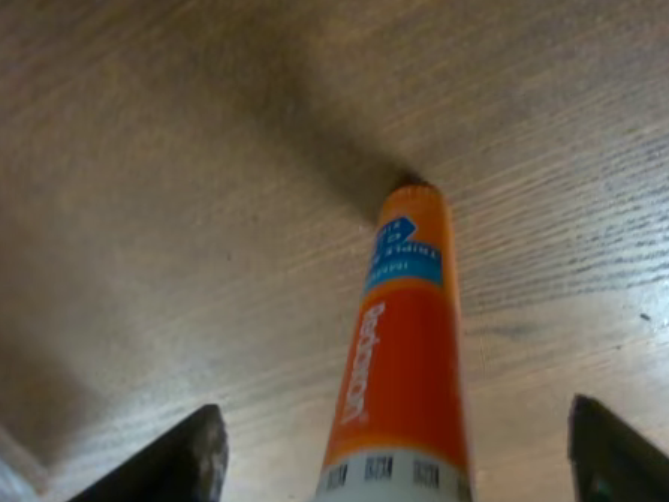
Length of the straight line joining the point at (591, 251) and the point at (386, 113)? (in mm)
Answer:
96
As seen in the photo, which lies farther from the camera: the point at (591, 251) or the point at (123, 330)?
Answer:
point at (123, 330)
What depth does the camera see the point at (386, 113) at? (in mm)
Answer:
173
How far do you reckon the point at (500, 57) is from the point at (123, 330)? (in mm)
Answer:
203
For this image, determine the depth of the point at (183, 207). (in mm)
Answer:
204
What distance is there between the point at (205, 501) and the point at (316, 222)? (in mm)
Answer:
124
